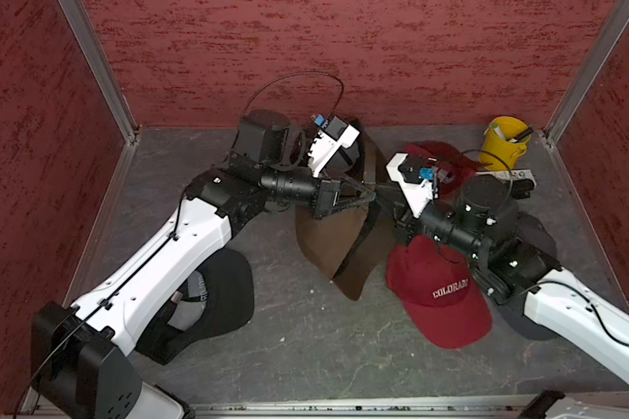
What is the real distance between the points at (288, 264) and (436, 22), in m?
0.64
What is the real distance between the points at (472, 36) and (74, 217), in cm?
101.4
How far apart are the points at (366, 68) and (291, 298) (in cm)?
57.5
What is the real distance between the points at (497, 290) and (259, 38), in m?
0.76
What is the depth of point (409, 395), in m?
0.81
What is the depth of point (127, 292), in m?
0.45
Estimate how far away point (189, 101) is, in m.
1.19
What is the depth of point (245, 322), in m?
0.89
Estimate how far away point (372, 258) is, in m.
0.87
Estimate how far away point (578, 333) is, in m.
0.50
